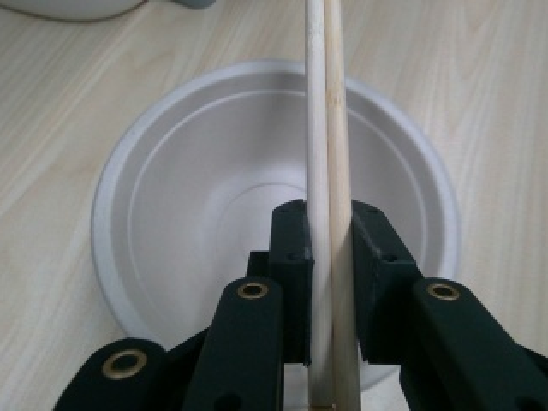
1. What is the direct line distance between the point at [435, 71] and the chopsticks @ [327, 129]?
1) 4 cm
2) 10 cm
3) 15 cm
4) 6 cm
3
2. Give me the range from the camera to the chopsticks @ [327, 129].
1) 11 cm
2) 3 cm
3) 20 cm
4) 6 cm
1
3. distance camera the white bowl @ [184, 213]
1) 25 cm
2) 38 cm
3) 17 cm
3
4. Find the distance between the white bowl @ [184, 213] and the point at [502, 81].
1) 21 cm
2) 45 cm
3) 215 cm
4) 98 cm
1
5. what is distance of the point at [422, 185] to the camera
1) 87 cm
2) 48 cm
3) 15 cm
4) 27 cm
3
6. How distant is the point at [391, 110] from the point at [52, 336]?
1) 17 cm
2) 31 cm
1
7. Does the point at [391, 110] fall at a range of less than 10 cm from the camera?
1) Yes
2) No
2
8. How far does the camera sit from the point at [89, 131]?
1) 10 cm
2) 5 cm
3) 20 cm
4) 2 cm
3
